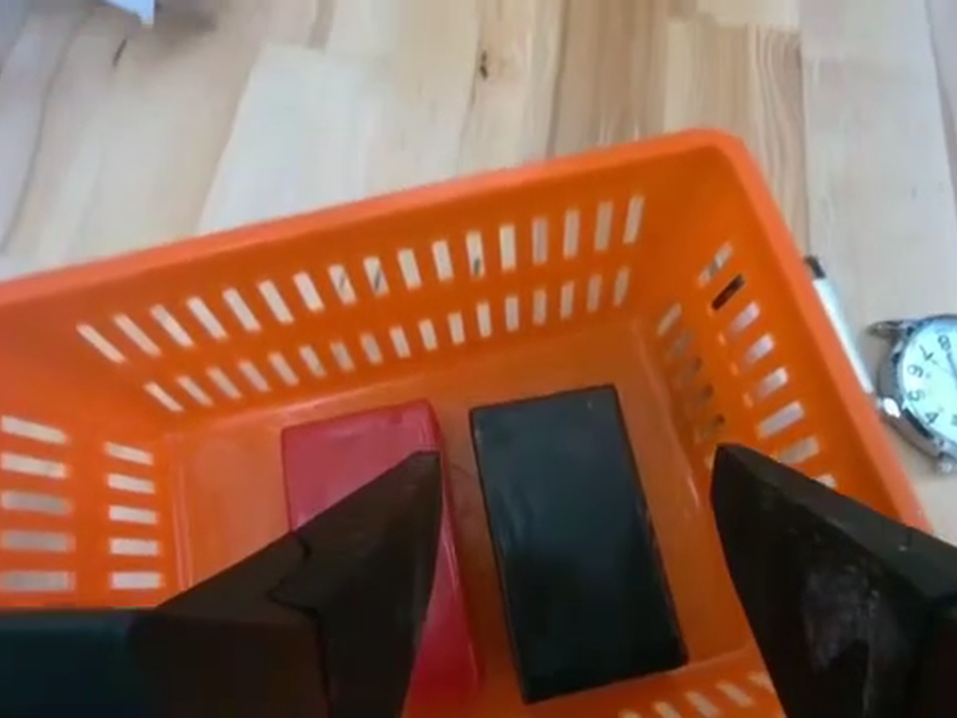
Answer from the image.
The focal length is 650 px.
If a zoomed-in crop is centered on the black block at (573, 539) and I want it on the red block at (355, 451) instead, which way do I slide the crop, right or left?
left
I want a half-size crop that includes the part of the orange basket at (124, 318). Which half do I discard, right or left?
right
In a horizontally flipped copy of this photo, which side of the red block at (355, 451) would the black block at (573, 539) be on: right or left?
left
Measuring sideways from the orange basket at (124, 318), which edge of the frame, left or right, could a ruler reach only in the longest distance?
right
